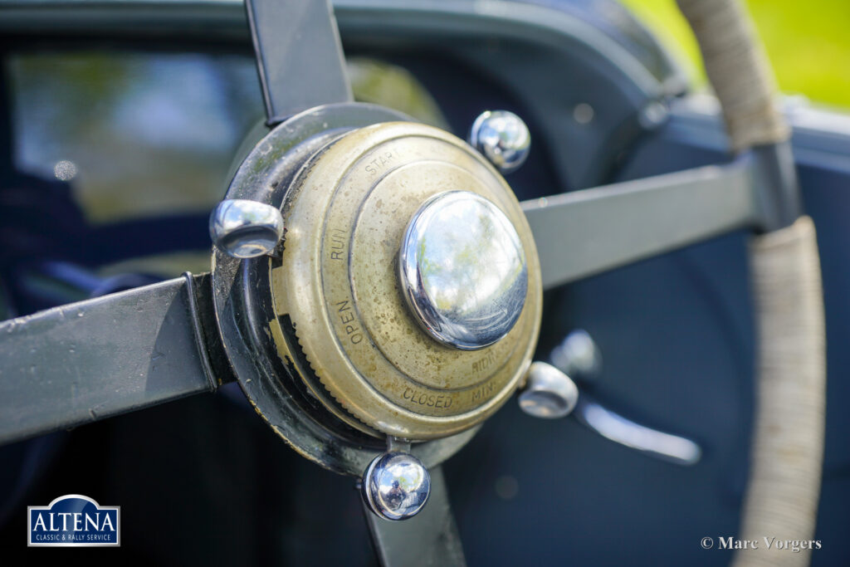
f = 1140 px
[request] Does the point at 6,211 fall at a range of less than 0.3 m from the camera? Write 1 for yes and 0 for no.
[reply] 0
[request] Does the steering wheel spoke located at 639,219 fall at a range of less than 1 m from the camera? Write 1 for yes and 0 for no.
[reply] 1
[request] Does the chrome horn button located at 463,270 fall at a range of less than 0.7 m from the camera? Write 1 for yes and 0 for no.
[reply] 1
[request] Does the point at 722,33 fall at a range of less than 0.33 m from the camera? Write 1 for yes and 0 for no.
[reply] 0
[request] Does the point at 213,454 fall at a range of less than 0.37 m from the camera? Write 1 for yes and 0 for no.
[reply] 0
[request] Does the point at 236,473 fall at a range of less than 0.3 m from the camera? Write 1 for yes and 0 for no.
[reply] 0
